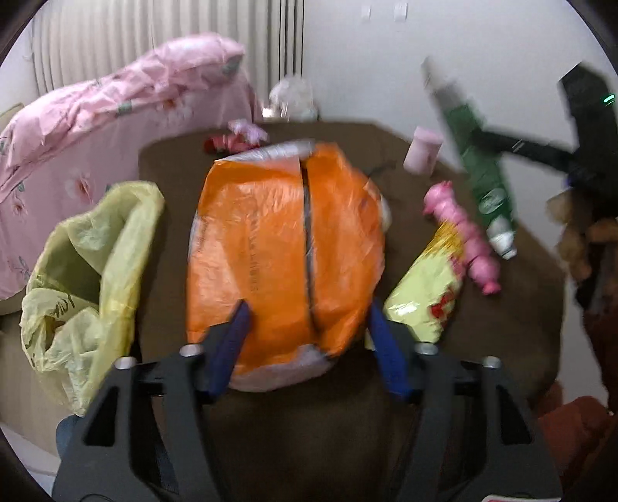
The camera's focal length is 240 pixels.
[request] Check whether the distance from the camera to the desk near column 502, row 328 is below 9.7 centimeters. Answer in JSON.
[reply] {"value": false}
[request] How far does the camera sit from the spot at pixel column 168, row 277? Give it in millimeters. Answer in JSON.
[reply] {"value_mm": 159}
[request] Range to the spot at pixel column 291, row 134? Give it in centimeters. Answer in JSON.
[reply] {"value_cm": 40.0}
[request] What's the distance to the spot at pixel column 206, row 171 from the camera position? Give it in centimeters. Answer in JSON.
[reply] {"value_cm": 27.6}
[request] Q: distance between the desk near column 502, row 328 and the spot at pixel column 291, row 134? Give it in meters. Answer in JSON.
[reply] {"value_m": 0.430}
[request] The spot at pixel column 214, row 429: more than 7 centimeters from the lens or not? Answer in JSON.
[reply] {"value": true}
